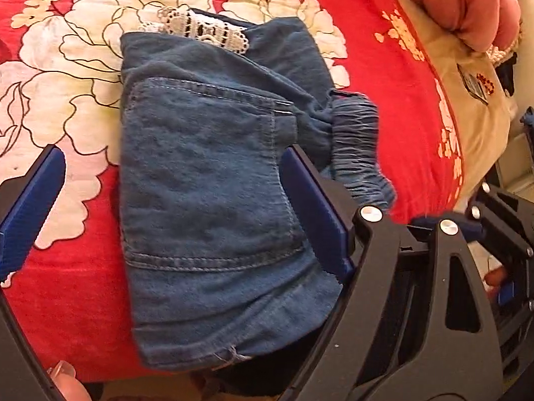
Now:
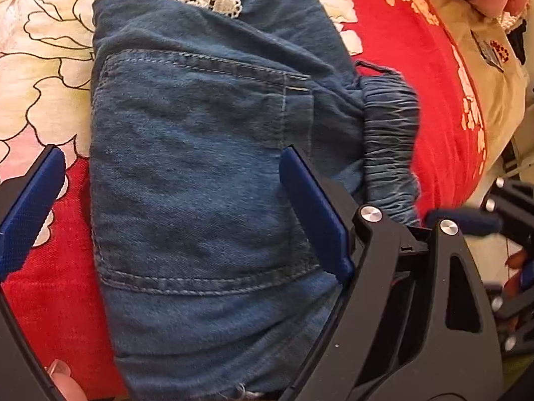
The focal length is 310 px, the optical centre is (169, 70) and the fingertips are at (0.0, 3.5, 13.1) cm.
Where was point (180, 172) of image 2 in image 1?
[193, 175]
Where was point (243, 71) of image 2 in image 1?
[241, 97]
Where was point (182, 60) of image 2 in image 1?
[194, 87]
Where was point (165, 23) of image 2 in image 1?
[183, 58]
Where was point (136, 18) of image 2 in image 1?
[159, 53]
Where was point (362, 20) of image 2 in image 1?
[351, 56]
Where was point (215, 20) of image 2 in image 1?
[225, 57]
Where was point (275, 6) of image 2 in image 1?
[276, 44]
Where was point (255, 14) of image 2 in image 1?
[259, 51]
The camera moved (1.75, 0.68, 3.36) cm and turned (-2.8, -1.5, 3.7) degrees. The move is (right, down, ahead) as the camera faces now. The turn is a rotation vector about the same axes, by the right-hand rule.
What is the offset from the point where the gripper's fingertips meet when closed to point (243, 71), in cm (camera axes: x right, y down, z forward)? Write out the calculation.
Same point in image 1: (241, 97)
Lens distortion: too large to triangulate
Depth ≈ 13.8 cm
Right of the camera = (x - centre x) * depth / focal length = (243 - 169) * 13.8 / 310 = 3.3 cm
Down from the camera = (y - centre y) * depth / focal length = (71 - 70) * 13.8 / 310 = 0.0 cm
Offset = (right, down, depth) - fingertips = (3.3, 0.0, 13.8) - (0.0, 3.5, 13.1) = (3.3, -3.5, 0.7) cm
Would closing now pinch that exact spot? no
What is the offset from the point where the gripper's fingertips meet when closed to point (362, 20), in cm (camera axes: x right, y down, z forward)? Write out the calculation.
Same point in image 1: (351, 56)
Lens distortion: too large to triangulate
Depth ≈ 26.7 cm
Right of the camera ≈ 19.5 cm
Down from the camera ≈ -5.0 cm
Offset = (right, down, depth) - fingertips = (19.5, -5.0, 26.7) - (0.0, 3.5, 13.1) = (19.5, -8.5, 13.6) cm
Would closing now pinch that exact spot? no
